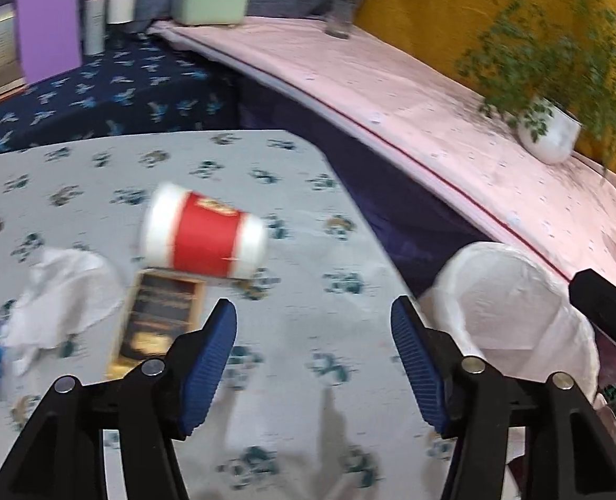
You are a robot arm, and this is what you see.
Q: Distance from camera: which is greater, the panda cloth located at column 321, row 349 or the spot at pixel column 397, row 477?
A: The panda cloth located at column 321, row 349
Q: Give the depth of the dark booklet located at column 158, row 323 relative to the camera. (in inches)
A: 8.3 inches
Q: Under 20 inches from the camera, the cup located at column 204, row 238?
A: Yes
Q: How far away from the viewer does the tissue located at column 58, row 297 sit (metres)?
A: 0.182 metres
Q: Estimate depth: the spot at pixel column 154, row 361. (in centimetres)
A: 7.8 centimetres
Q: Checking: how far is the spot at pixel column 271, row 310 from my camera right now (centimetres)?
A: 25.5 centimetres
